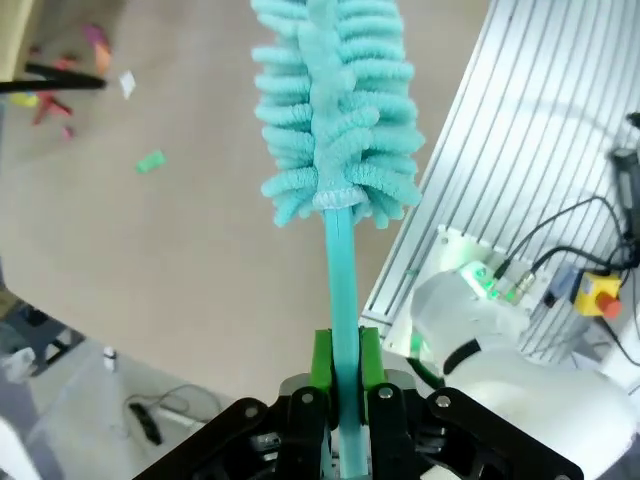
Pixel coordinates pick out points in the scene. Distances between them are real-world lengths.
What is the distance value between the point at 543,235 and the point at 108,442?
2.767 meters

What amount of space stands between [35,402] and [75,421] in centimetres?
43.1

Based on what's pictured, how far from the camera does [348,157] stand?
117 mm

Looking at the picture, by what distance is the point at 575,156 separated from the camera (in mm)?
488

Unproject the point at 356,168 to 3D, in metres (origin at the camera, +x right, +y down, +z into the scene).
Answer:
(0.011, -0.026, 0.121)

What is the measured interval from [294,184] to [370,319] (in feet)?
1.719

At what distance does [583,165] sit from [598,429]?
45.6 cm

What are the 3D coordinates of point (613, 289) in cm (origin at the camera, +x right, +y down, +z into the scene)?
(52.0, 7.8, 50.0)

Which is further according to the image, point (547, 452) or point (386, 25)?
point (386, 25)

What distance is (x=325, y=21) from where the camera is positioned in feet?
0.361

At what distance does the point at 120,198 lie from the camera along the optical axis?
0.411 m

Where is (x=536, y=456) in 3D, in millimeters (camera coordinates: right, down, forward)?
(55, 54, 71)

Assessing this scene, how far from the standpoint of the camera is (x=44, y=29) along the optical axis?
0.325m

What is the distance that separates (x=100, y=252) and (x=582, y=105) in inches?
30.49

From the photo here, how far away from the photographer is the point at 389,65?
0.381 ft

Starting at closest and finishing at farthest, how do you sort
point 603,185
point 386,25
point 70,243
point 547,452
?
point 547,452
point 386,25
point 70,243
point 603,185

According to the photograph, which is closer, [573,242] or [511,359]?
[511,359]

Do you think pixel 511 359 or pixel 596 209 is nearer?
pixel 511 359

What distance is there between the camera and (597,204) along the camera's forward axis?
1.675 feet

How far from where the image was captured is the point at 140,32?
1.101ft

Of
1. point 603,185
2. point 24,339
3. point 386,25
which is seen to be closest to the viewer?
point 386,25

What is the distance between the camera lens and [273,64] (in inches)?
4.75

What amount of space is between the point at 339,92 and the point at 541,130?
1.702 feet
